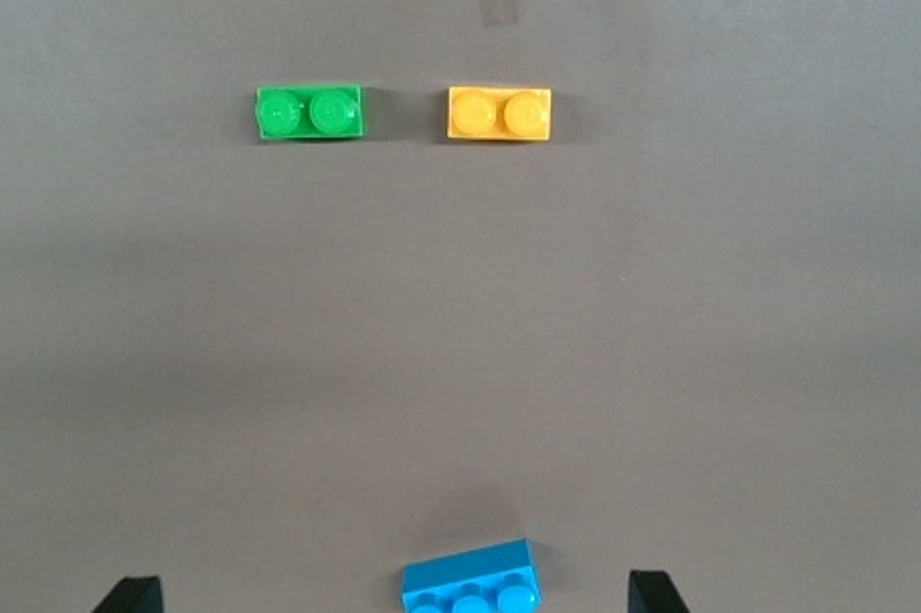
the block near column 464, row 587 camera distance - 54.5 cm.
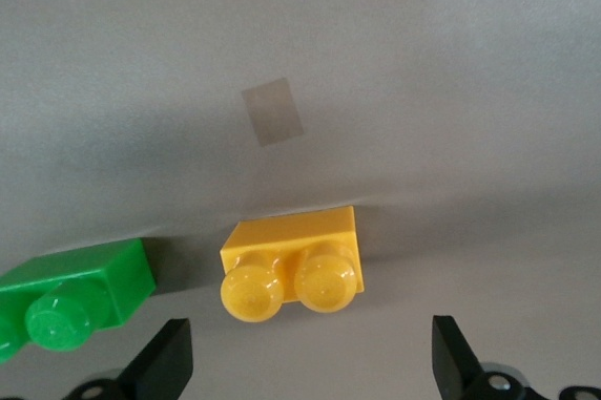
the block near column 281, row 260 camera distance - 18.4 cm.
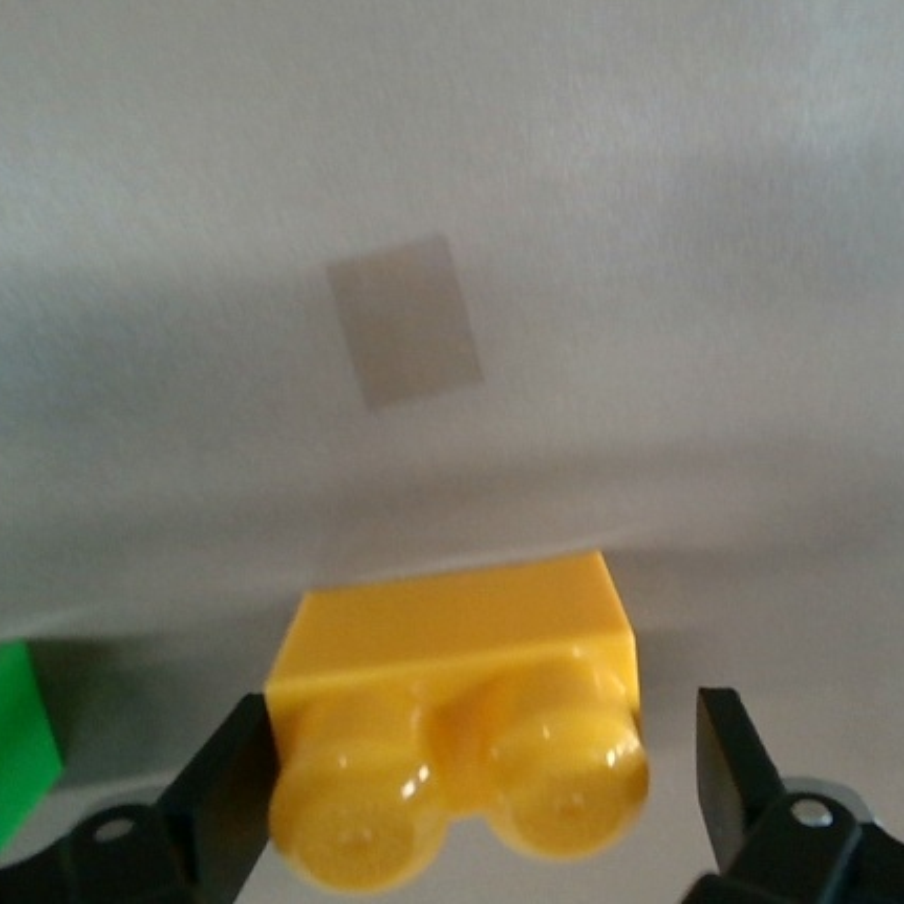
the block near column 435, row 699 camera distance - 13.8 cm.
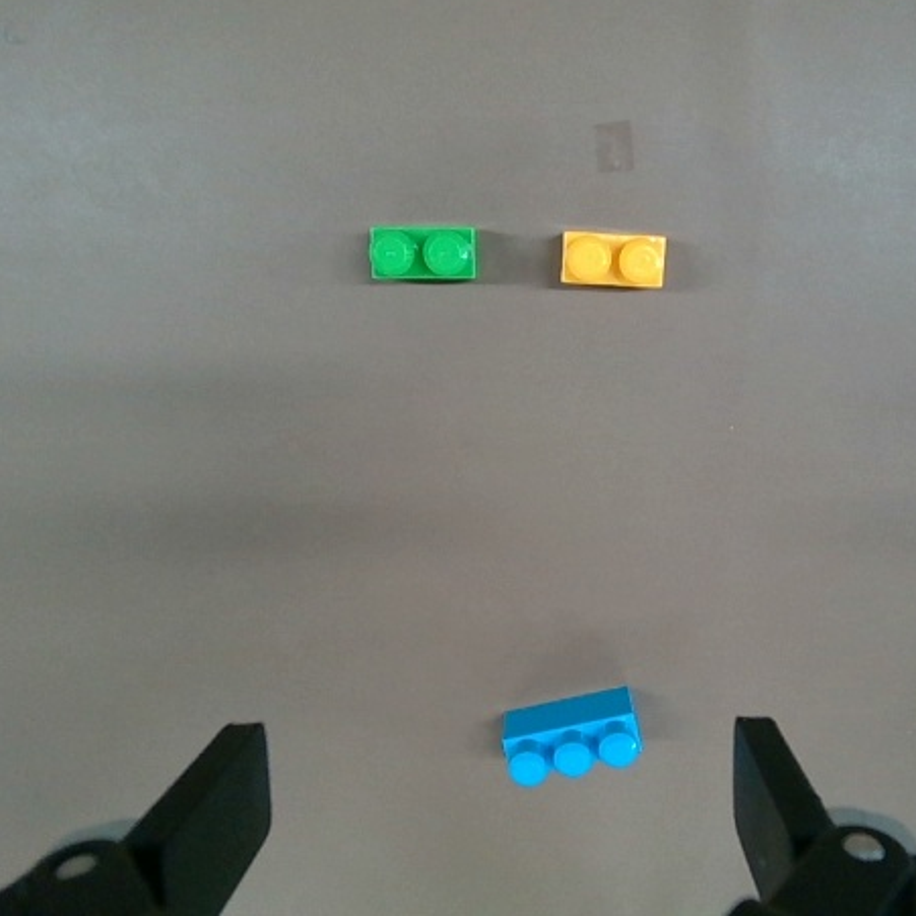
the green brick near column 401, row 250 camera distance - 46.3 cm.
